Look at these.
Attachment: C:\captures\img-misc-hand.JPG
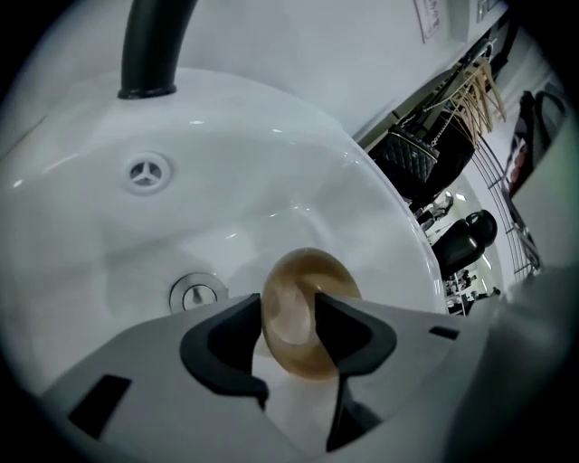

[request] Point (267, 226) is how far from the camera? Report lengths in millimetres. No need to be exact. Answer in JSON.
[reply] {"answer_mm": 281}
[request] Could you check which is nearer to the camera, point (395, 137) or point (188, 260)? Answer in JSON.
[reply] {"answer": "point (188, 260)"}
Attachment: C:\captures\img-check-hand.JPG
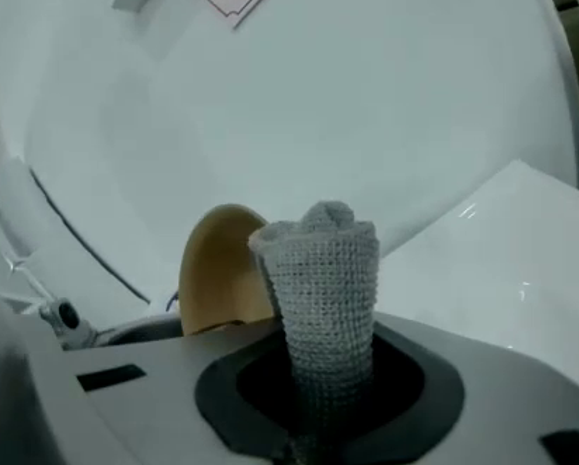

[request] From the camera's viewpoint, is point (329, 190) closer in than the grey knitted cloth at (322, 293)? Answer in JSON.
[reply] {"answer": false}
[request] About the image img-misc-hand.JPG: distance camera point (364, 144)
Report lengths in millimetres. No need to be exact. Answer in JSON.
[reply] {"answer_mm": 376}
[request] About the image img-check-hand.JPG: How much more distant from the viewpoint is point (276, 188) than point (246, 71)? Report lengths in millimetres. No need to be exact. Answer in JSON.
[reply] {"answer_mm": 79}
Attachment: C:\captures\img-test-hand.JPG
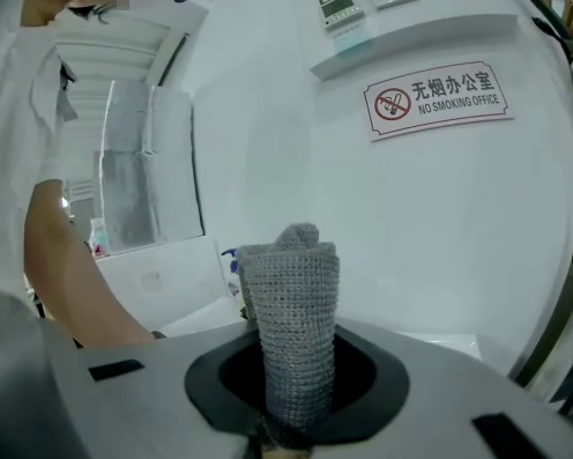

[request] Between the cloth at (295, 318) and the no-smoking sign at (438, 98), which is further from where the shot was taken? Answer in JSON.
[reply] {"answer": "no-smoking sign"}
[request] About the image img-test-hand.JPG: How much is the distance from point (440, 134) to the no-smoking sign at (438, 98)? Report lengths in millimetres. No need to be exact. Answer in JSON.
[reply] {"answer_mm": 66}
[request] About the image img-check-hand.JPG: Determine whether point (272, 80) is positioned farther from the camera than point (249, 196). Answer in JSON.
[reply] {"answer": false}
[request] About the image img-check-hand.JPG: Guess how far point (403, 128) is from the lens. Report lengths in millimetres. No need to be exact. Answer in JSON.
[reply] {"answer_mm": 207}
